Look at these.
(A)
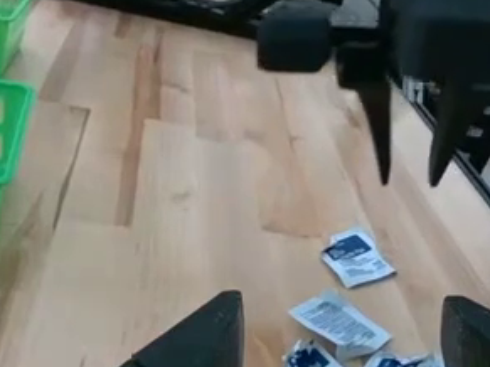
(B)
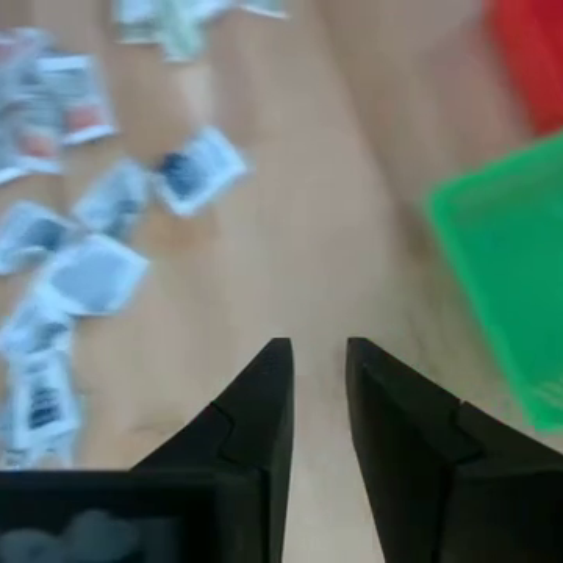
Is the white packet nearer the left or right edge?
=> left
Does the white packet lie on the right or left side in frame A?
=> right
